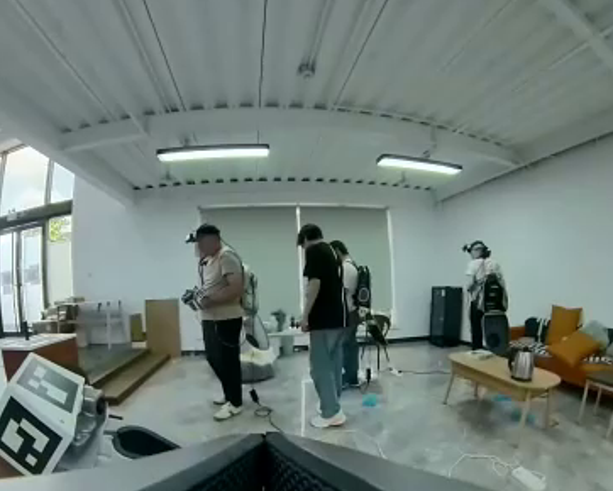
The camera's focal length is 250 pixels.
Find the distance between the spot at pixel (441, 319) and the camera.
Answer: ~427 centimetres
Find the distance between the spot at pixel (376, 390) and the camera.
Answer: ~247 centimetres
Find the distance between the spot at pixel (422, 231) and the camera.
Answer: ~506 centimetres
